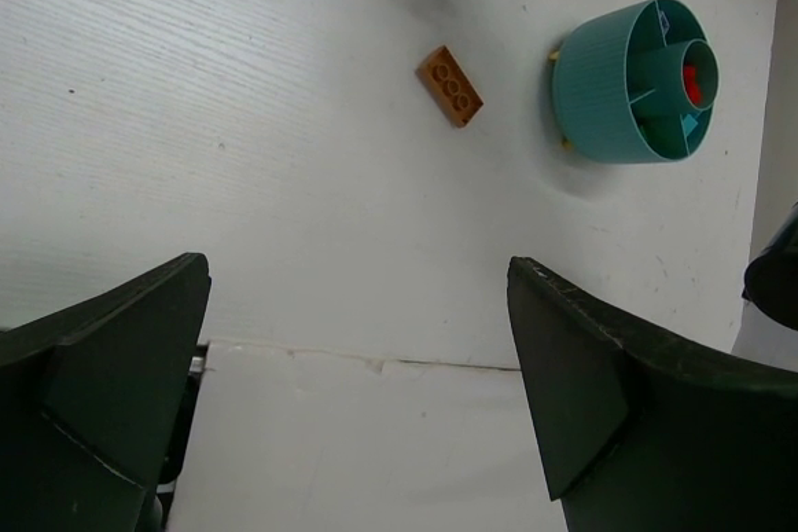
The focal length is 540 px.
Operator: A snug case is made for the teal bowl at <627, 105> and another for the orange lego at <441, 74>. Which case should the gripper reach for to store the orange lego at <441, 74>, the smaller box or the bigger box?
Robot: the smaller box
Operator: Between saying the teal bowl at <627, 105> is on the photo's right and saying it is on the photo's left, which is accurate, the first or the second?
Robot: the first
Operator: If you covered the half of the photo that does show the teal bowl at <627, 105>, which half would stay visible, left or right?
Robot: left
